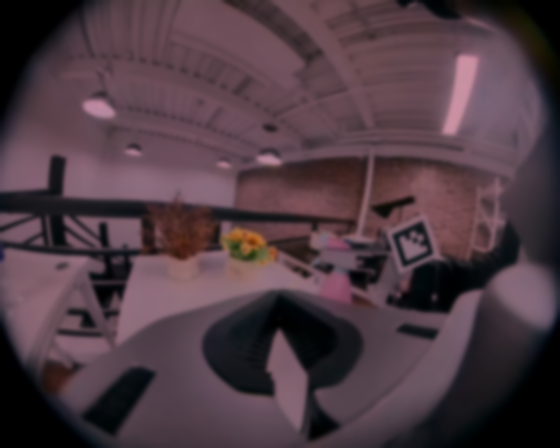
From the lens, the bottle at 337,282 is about 0.24 meters away.
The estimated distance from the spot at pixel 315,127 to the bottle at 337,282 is 3.45 meters.
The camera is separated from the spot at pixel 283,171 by 3.96 meters.
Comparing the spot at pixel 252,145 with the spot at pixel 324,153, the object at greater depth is the spot at pixel 252,145.
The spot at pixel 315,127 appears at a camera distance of 2.64 meters.
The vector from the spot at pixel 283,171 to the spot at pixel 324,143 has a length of 1.47 meters.
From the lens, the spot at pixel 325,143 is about 3.07 meters away.
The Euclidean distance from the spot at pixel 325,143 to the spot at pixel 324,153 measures 0.31 meters.
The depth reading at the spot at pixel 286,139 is 2.90 meters.
